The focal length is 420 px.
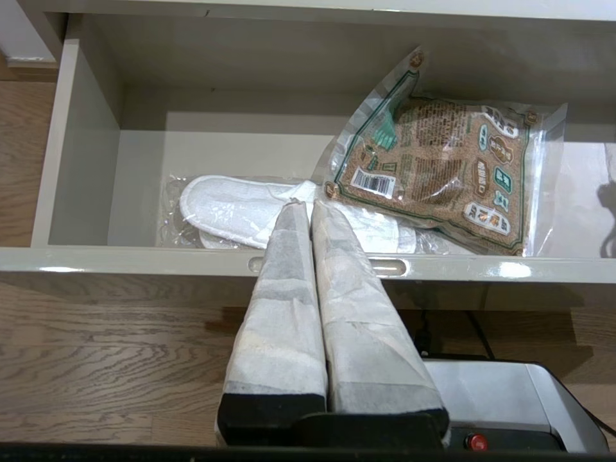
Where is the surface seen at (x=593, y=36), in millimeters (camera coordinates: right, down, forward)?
(308, -210, 477)

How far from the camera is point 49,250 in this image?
1.069 ft

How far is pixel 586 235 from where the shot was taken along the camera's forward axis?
0.603 metres

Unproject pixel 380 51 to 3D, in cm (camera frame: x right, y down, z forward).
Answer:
(8.8, -22.1, 52.4)

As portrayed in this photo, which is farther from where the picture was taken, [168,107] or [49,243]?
[168,107]

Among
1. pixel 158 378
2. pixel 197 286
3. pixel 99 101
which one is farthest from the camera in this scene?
pixel 158 378

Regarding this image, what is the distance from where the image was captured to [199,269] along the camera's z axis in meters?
0.332

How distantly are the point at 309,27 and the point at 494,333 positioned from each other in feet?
2.613

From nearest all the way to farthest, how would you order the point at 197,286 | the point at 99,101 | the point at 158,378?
the point at 197,286 → the point at 99,101 → the point at 158,378

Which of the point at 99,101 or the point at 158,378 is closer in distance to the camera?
the point at 99,101

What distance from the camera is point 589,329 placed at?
998mm

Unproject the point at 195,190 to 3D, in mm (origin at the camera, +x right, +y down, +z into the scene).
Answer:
(-149, -54, 538)

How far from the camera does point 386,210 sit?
0.552 metres

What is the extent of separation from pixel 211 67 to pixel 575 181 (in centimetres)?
53.6

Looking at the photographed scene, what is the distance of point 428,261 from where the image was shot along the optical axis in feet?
1.171

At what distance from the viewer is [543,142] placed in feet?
2.057

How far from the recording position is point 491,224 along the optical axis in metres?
0.567

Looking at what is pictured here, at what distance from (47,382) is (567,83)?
3.690 feet

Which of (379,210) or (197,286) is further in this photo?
(379,210)

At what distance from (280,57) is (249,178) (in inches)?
6.45

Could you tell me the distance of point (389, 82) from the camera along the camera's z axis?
0.573 metres

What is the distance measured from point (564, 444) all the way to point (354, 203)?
0.511m

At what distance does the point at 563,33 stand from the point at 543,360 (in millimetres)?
770
